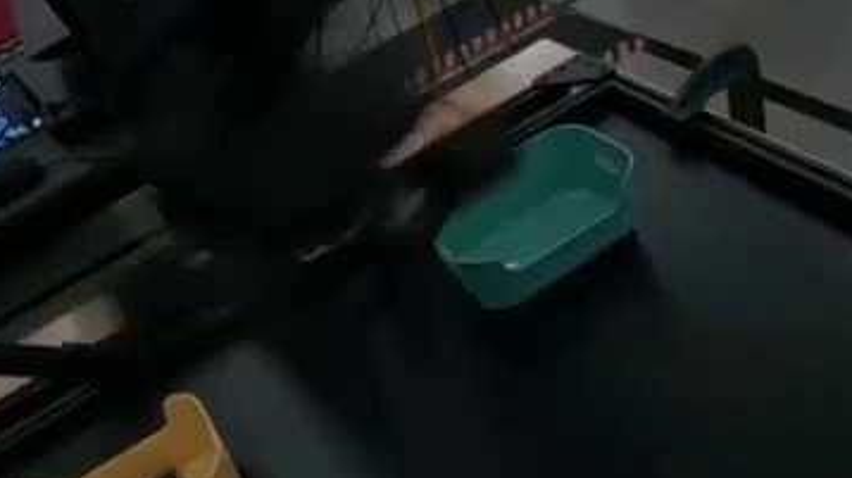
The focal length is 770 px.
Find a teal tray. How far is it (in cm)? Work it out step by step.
Position in the image: (553, 215)
Endpoints: (452, 269), (631, 153)
Apparent size = √((631 - 452)² + (269 - 153)²) = 213 px
Actual size ≈ 16.0 cm
Depth = focal length × actual size / apparent size = 770 × 16.0 / 213 = 57.8 cm
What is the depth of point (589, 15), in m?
2.776
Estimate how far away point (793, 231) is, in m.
0.545
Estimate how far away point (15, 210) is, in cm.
83.4
